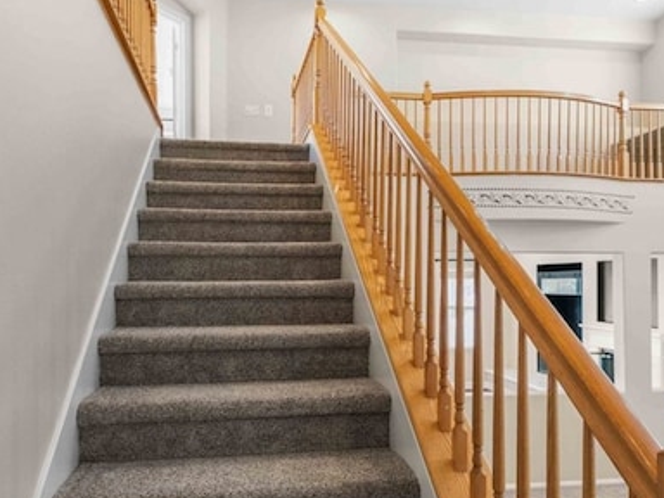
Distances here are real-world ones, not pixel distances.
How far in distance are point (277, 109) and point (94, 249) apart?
193 inches

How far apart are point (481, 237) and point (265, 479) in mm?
825

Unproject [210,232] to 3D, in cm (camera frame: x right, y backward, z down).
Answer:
(-60, -241, -8)

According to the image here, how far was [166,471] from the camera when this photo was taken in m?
1.33

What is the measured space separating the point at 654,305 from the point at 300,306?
7.05 meters

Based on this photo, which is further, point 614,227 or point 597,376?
point 614,227

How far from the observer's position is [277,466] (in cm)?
139

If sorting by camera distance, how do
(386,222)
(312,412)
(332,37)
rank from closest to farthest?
(312,412) < (386,222) < (332,37)

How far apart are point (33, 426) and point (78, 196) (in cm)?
71

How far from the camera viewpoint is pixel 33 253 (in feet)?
3.75

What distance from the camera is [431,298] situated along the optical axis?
147 cm

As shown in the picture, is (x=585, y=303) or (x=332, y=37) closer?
(x=332, y=37)

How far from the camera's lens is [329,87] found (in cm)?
310

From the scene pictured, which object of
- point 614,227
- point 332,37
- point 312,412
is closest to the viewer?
point 312,412

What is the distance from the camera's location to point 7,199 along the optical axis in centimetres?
101

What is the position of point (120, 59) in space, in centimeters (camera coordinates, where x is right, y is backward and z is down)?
(-87, -203, -77)

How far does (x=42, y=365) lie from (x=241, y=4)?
6.14 metres

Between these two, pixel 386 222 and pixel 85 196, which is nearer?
pixel 85 196

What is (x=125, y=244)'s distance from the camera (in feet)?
6.79

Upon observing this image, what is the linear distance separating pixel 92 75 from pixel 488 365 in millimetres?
5853

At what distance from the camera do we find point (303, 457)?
4.79ft

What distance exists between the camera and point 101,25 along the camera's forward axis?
1.75 metres

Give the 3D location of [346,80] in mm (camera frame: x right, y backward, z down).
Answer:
(61, -2621, -845)
